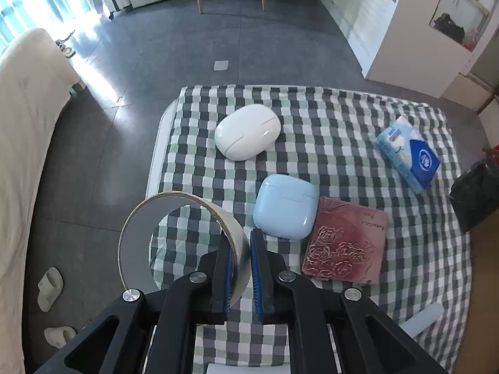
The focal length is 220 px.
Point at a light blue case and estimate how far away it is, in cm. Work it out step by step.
Position in the image: (285, 206)
Opposite edges: (279, 237), (292, 176)
Size in pixels = √((292 − 279)² + (237 − 176)²) = 62 px
Physical size ≈ 4.9 cm
Depth = focal length × physical size ÷ size in pixels = 220 × 4.9 ÷ 62 = 17.4 cm
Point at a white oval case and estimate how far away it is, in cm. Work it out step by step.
Position in the image: (248, 132)
Opposite edges: (218, 150), (276, 115)
Size in pixels = √((276 − 218)² + (150 − 115)²) = 68 px
Physical size ≈ 6.1 cm
Depth = focal length × physical size ÷ size in pixels = 220 × 6.1 ÷ 68 = 19.7 cm
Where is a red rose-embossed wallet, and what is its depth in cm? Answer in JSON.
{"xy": [346, 244], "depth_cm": 15.5}
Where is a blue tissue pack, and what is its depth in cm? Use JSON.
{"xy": [409, 153], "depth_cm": 16.4}
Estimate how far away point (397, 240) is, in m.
0.156
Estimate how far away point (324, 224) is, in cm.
16.3
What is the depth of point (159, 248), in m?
0.170
